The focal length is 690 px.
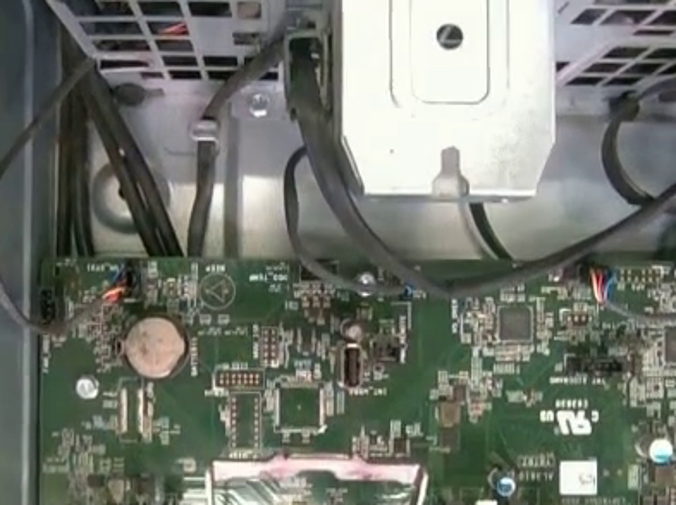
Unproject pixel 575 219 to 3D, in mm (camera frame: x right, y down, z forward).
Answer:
(86, -12, 257)

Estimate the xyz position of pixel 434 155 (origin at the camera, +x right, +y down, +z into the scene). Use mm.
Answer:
(21, -21, 156)

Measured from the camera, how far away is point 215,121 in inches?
9.63

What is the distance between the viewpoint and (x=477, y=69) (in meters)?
0.158

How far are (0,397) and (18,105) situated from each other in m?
0.092

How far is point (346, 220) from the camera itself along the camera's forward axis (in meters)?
0.175

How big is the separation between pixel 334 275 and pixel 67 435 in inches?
4.15

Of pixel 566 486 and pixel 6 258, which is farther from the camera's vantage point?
pixel 566 486

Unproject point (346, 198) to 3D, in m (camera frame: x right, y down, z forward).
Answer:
(0.002, -0.013, 0.170)

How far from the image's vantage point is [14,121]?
8.30 inches

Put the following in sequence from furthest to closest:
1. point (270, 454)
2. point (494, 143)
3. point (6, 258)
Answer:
point (270, 454) > point (6, 258) > point (494, 143)

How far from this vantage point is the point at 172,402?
0.226m

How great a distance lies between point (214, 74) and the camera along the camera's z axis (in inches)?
9.19

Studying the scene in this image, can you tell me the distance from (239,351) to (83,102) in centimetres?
10.6

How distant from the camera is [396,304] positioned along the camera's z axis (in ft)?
0.773

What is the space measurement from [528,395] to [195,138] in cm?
14.7

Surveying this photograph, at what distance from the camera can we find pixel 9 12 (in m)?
0.208

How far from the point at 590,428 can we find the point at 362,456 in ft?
0.261

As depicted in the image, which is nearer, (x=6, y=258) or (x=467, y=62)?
(x=467, y=62)

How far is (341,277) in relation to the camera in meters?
0.229

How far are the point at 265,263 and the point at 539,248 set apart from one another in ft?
0.330

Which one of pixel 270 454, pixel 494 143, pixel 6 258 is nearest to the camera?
pixel 494 143

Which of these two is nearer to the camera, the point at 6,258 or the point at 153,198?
the point at 6,258
